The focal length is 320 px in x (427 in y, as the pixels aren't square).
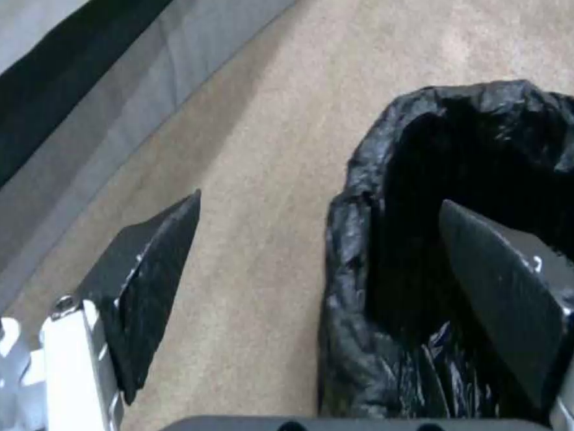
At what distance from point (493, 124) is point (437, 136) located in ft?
0.146

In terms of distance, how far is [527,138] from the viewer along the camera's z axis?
249 mm

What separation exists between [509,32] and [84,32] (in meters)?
0.847

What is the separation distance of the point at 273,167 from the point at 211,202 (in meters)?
0.112

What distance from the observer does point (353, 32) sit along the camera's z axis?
27.46 inches

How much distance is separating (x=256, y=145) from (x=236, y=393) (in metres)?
0.307

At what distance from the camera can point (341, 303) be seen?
0.565 ft

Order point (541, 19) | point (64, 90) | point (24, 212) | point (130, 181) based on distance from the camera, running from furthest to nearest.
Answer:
point (541, 19) > point (130, 181) > point (24, 212) > point (64, 90)

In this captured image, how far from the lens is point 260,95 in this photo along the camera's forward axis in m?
0.612

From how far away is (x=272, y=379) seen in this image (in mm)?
411

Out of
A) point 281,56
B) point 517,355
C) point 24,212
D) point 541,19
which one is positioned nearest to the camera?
point 517,355

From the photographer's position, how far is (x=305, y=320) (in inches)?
17.39

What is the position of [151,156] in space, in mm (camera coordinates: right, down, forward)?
(-230, -75, 542)

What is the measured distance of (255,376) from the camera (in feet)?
1.352

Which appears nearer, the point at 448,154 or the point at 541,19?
the point at 448,154

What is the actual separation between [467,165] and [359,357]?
0.186 meters

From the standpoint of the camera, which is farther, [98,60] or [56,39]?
[98,60]

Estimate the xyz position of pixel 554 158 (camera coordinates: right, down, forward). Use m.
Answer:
(0.215, -0.034, 0.247)

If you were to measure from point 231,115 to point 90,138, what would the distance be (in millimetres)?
230

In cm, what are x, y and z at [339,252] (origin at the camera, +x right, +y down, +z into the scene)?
(3.0, 1.6, 18.2)

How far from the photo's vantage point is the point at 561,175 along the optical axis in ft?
0.816

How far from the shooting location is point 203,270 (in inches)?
18.42

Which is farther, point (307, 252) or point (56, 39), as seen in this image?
point (307, 252)
